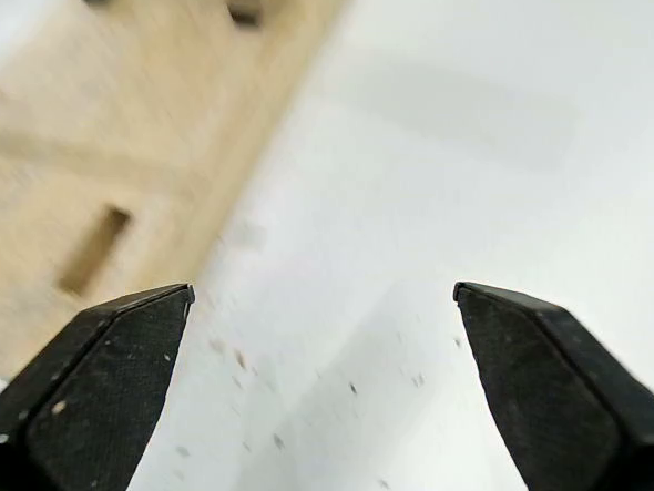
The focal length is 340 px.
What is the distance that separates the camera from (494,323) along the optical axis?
0.260 feet

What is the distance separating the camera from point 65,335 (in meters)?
0.062

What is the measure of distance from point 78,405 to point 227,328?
0.090m

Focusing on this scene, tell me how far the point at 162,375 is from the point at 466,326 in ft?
0.270

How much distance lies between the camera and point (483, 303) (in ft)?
0.279

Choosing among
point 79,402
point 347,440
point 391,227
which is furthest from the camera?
point 391,227

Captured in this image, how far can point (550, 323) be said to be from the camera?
0.063 m

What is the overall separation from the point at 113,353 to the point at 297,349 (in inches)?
3.22

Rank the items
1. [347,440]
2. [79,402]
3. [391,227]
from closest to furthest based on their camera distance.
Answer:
[79,402]
[347,440]
[391,227]

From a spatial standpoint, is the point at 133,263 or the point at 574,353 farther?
the point at 133,263

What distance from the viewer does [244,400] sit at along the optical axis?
0.436ft

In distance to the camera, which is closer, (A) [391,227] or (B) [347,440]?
(B) [347,440]

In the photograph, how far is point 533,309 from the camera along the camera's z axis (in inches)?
2.64

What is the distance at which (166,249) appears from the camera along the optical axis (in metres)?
0.144

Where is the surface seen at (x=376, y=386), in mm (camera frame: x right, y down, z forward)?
(19, 55, 128)

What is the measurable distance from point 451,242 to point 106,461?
0.135m

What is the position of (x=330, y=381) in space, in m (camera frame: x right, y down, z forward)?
(0.002, 0.055, 0.131)

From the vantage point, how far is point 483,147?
0.160 meters

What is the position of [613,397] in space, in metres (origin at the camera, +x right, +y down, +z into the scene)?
(0.045, 0.024, 0.051)

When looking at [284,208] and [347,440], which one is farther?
[284,208]

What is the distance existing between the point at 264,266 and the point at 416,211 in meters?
0.073

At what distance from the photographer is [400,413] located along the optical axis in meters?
0.122

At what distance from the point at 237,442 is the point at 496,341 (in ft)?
0.344
